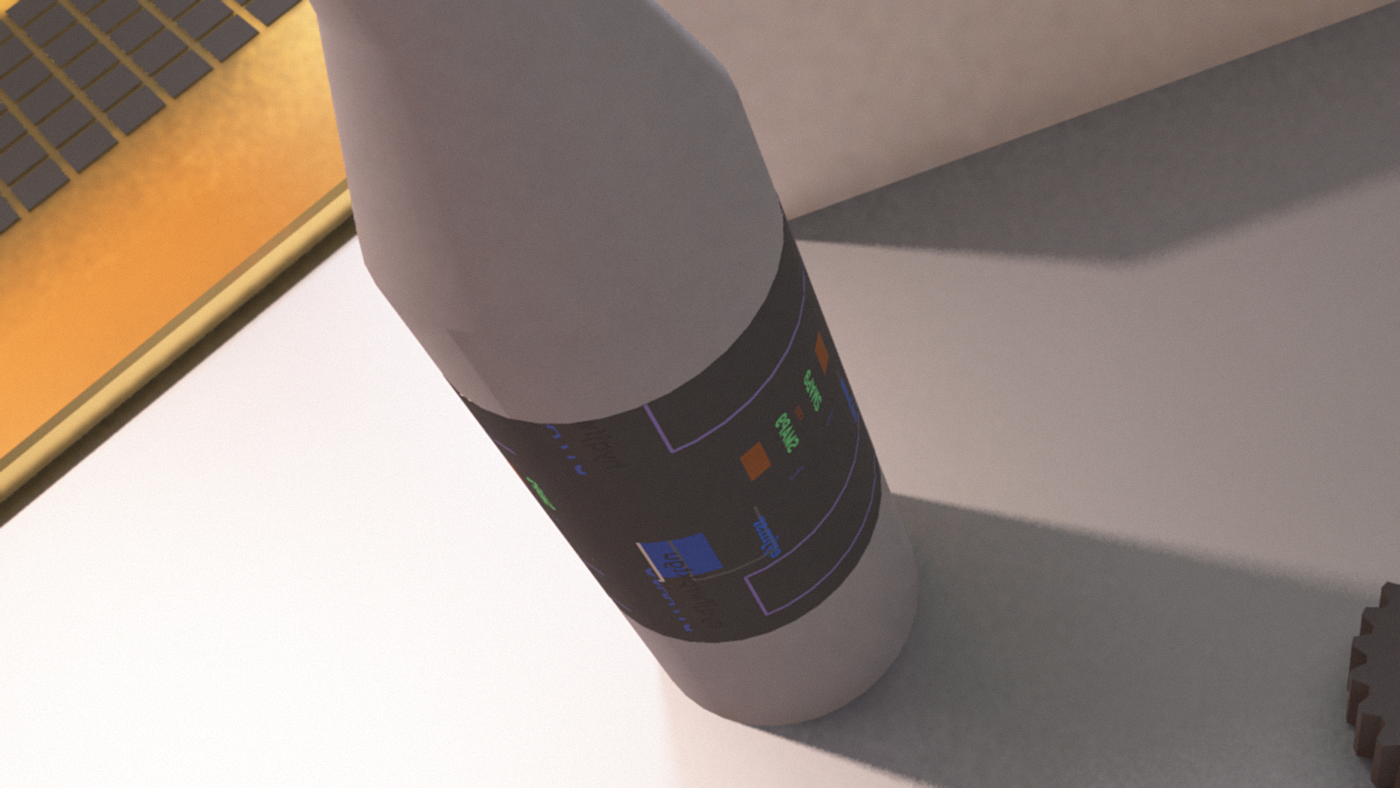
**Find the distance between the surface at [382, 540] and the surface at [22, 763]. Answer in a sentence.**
It comes to 101 mm.

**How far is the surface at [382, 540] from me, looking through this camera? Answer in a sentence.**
It's about 368 mm away.

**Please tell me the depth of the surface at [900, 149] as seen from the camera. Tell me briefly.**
Roughly 376 mm from the viewpoint.

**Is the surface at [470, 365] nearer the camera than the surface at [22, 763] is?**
Yes

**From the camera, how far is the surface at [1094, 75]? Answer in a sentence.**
I'd estimate 369 mm.

